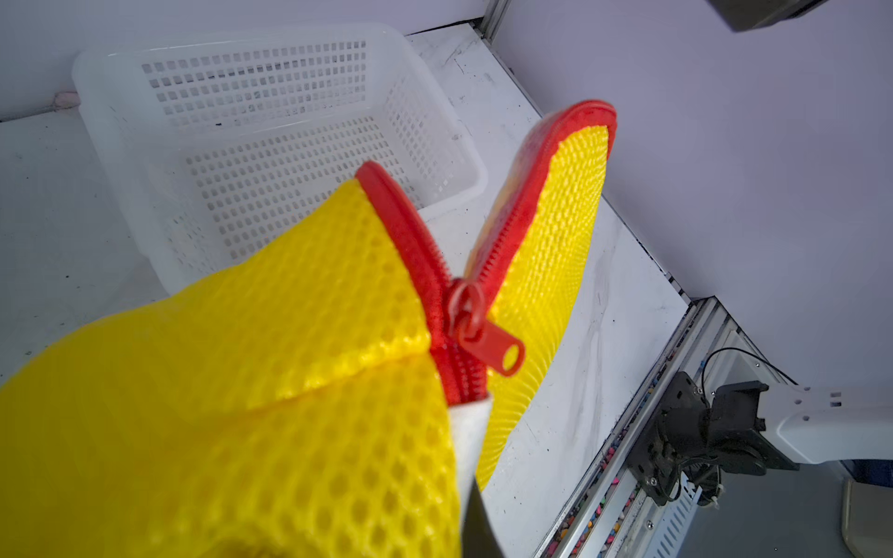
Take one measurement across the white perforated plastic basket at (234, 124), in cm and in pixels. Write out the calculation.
True size ≈ 35.1 cm
Opposite edges: (109, 177), (435, 82)
Size in pixels = √((435 − 109)² + (177 − 82)²) = 340 px
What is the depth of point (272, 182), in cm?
40.7
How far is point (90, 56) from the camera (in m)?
0.282
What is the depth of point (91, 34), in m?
0.325
